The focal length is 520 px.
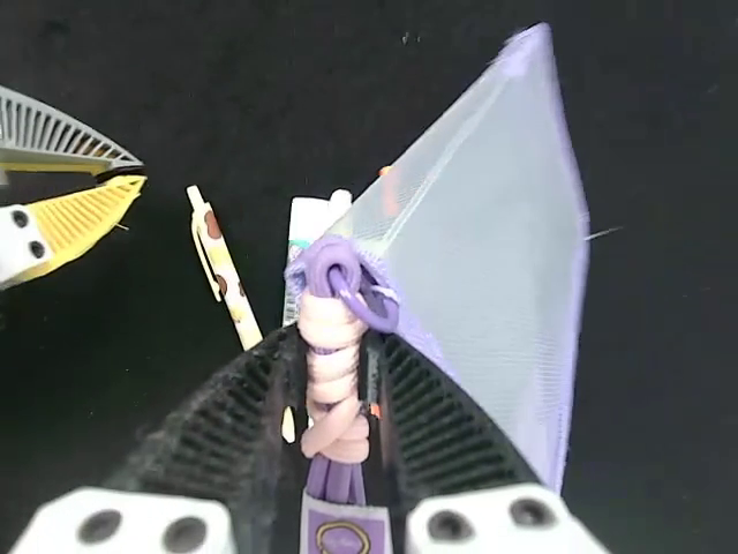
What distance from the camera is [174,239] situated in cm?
27.5

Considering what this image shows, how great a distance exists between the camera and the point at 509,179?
0.296 m

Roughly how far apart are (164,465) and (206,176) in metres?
0.214

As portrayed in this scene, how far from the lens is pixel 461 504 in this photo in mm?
77

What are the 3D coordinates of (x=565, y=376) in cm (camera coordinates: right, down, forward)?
(12.4, 6.4, 32.0)

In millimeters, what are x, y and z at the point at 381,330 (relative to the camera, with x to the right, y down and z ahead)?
(4, 14, 124)

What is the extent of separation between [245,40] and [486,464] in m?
0.258

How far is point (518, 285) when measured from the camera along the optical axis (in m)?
0.292

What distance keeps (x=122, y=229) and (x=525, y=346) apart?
0.733 ft

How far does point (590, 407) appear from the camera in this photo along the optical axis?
33.2 cm

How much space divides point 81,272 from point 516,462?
0.808 feet

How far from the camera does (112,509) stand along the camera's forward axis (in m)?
0.074

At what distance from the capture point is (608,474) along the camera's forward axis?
0.337 m

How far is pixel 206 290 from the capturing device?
0.280 meters
